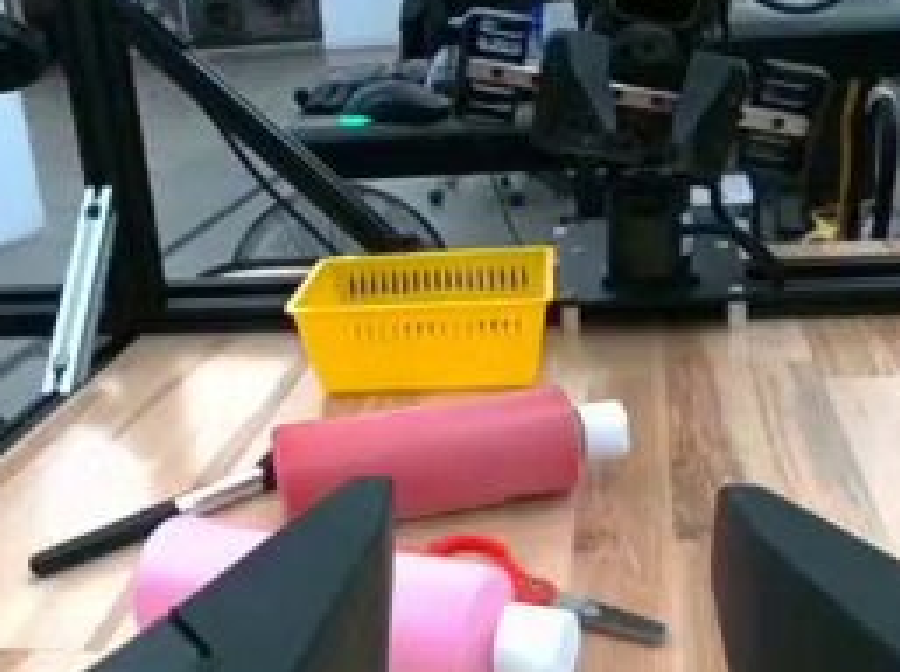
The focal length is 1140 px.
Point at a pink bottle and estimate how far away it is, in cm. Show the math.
Pixel: (467, 453)
Endpoints: (279, 480), (629, 430)
Apparent size = √((629 − 279)² + (480 − 430)²) = 354 px
Real size ≈ 16.3 cm
Distance = focal length × real size / apparent size = 1140 × 16.3 / 354 = 52.5 cm
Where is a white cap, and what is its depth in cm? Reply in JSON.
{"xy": [537, 628], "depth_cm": 37.7}
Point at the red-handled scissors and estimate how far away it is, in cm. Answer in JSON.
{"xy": [614, 624], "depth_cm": 42.7}
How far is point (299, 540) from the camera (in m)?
0.09
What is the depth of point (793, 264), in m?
0.79
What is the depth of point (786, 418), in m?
0.60
